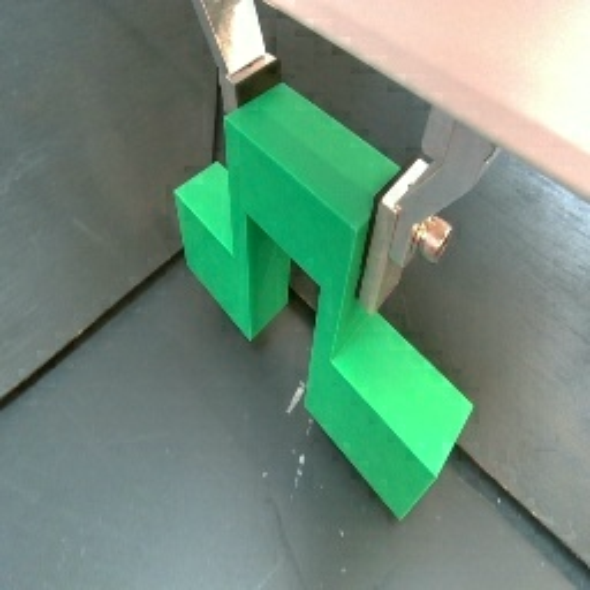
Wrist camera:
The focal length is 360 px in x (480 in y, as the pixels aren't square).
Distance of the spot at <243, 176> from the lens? roughly 0.150 meters
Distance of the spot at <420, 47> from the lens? roughly 0.069 meters
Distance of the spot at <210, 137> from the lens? roughly 0.271 meters
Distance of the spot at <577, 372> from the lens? roughly 0.163 meters
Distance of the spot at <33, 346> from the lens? roughly 0.207 meters
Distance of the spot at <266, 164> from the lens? roughly 0.136 meters
